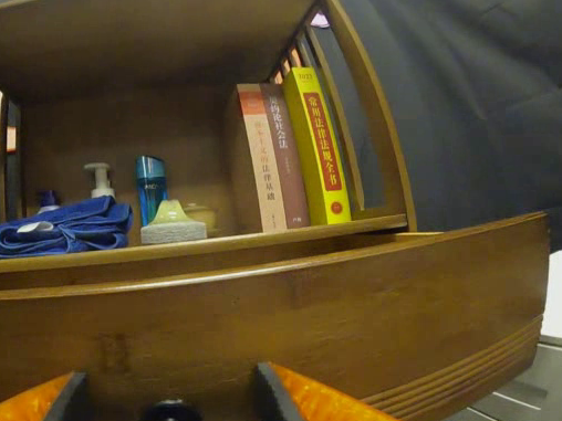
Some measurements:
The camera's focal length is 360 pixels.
[request] Depth check: which is nearer the camera, the point at <168, 181> or the folded blue cloth near <58, 228>?
[reply] The folded blue cloth near <58, 228> is in front.
[request] Which is more close to camera, the point at <0, 171> or the point at <113, 273>?
[reply] The point at <113, 273>, by the look of it.
[request] Give me the range from the camera to the point at <147, 140>.
[reply] 0.74 m.
[request] camera to the point at <54, 262> distance pls
[reply] The depth is 0.32 m.
[request] Estimate the distance from the camera to the point at <200, 151>.
[reply] Around 0.77 m.
[request] How far into the scene is the point at <1, 114>, counting from the camera?
[reply] Around 0.55 m.
